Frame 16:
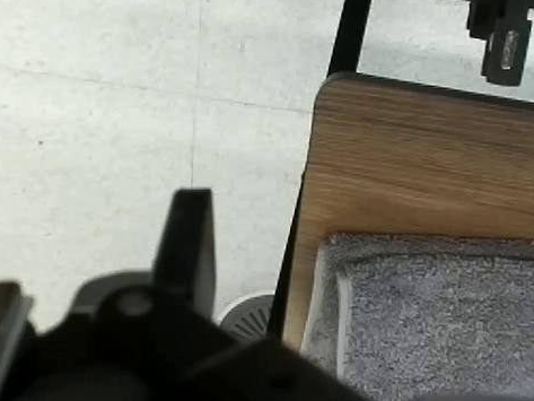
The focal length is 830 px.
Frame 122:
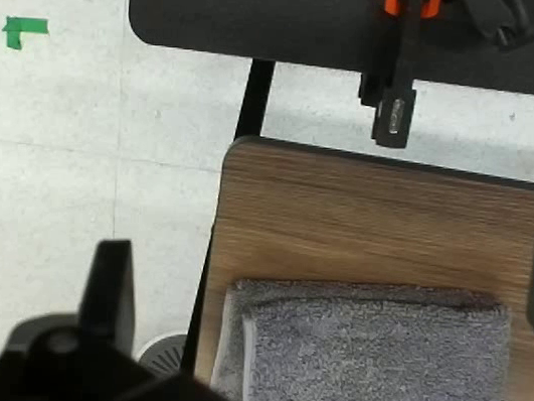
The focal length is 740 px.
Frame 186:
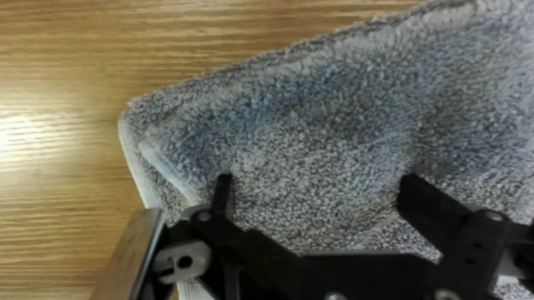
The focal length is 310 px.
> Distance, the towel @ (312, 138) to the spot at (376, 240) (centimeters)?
~6.9 centimetres
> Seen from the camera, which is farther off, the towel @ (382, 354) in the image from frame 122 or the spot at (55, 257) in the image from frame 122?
Probably the spot at (55, 257) in the image from frame 122.
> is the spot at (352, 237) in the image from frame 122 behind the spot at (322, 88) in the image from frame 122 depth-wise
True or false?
false
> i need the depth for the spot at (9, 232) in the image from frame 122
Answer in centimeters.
About 135.6 centimetres from the camera.
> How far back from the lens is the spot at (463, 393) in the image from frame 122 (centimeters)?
Depth: 47.2 centimetres.
